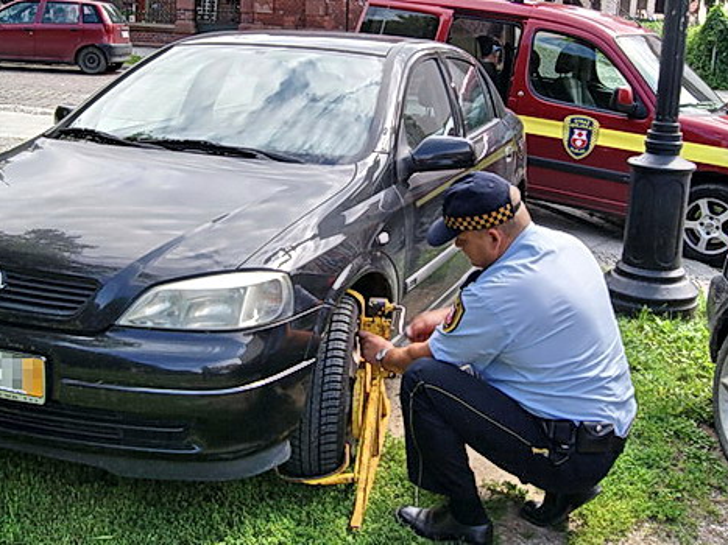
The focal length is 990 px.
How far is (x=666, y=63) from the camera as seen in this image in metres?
5.56

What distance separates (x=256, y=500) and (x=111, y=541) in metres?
0.51

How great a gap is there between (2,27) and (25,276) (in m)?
19.3

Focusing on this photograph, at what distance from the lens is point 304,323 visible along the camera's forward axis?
10.3 feet

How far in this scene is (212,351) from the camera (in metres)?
2.91

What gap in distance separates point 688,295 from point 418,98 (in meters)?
2.17

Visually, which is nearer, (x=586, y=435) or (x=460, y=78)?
(x=586, y=435)

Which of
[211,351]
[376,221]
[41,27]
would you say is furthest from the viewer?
[41,27]

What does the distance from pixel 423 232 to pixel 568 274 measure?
137 cm

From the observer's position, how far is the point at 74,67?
21.9m

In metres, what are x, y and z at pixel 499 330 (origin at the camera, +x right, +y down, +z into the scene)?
(0.39, 0.17, 2.87)

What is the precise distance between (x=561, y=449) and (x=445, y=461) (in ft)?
1.23

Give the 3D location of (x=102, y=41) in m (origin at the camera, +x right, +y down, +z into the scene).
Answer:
(-5.38, -4.76, 20.33)

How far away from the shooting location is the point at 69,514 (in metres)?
3.22

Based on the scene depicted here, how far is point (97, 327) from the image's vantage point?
293 cm

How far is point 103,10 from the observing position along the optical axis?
2058 centimetres

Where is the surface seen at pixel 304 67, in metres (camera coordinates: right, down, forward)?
(-0.27, -0.92, 4.46)

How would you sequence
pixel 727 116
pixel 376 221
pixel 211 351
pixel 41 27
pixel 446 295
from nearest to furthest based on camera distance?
pixel 211 351, pixel 376 221, pixel 446 295, pixel 727 116, pixel 41 27

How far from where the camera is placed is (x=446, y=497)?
3.35 meters

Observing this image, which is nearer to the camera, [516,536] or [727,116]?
[516,536]

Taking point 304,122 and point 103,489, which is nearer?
point 103,489

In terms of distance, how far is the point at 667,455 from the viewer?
3.92 meters

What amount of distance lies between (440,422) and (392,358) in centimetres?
27
